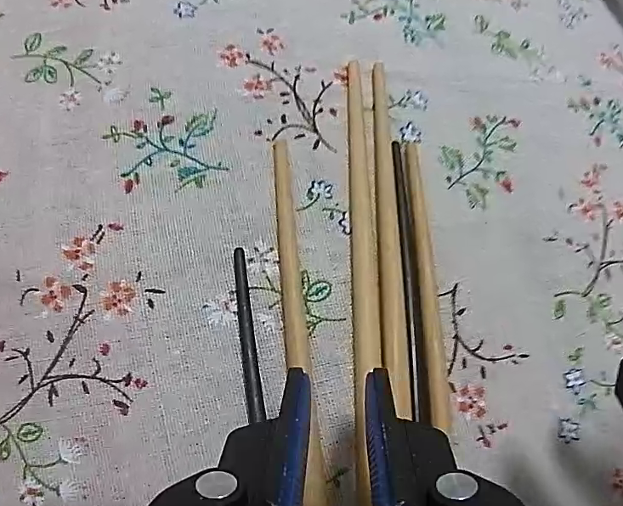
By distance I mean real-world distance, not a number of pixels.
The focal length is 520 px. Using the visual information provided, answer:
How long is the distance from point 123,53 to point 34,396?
12.6 centimetres

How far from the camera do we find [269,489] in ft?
0.27

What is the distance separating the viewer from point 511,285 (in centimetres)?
17.6

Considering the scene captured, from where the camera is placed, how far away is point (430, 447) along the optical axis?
0.298 ft

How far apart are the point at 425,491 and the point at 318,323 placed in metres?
0.08

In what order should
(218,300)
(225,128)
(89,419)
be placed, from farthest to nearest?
(225,128), (218,300), (89,419)

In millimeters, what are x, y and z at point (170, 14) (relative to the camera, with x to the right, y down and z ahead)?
(-58, -96, 191)

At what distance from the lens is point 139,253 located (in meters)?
0.15

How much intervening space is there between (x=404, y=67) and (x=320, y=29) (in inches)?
1.50

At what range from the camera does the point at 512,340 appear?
167mm

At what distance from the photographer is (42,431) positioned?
128 millimetres

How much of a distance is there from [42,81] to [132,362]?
4.30 inches

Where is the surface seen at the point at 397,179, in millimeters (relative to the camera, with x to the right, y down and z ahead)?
(30, -26, 180)

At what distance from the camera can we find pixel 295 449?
0.301ft

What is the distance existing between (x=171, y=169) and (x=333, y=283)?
0.212 ft

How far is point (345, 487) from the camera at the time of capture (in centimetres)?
13.9

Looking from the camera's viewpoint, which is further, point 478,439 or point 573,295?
point 573,295

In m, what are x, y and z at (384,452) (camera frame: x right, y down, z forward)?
(0.013, 0.036, 0.090)

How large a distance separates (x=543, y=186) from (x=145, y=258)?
15.3 cm

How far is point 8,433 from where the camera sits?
125 mm

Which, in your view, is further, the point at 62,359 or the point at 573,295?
the point at 573,295

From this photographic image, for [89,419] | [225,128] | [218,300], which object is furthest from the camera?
[225,128]

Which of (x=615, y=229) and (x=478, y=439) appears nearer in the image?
(x=478, y=439)
